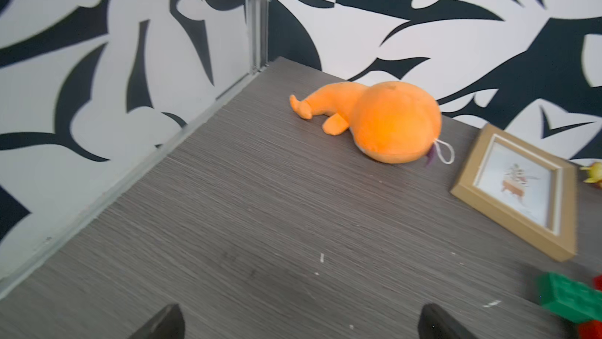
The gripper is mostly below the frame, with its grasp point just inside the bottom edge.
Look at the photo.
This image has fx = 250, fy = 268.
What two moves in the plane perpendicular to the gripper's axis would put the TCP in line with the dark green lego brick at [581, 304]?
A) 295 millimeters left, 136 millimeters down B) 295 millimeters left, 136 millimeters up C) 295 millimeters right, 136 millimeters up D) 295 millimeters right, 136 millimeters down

D)

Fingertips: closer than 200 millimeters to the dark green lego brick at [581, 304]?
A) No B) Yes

A)

